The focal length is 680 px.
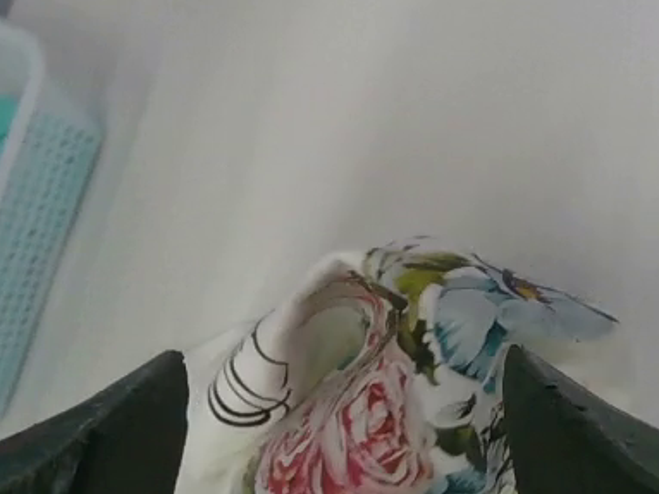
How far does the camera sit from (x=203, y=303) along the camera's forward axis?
50.6 centimetres

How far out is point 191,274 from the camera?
0.52 meters

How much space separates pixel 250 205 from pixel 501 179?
0.19 meters

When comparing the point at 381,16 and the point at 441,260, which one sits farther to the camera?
the point at 381,16

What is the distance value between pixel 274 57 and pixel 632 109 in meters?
0.26

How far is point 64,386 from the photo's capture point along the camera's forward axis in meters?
0.55

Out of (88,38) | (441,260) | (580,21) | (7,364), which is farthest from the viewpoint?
(88,38)

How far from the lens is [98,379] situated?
1.769 feet

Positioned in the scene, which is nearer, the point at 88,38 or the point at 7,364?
the point at 7,364

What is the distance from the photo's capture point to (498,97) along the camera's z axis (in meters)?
0.43

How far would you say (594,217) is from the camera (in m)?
0.39

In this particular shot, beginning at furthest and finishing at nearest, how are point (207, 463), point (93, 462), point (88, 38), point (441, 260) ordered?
point (88, 38) > point (207, 463) > point (441, 260) > point (93, 462)

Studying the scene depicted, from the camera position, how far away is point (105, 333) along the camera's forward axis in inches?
21.43

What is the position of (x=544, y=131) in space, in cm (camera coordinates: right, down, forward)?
(13.4, -7.1, 41.4)

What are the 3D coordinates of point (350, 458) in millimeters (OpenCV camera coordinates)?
(7, 71, 225)

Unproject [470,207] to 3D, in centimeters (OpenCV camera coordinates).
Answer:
(9.0, -2.5, 42.7)

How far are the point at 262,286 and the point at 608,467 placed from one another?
0.41 metres

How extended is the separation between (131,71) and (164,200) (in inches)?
4.95

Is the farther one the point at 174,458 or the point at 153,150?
the point at 153,150

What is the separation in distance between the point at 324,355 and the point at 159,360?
0.452 ft

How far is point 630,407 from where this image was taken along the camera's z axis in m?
0.36

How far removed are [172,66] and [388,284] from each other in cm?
40.2

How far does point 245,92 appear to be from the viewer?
20.72 inches
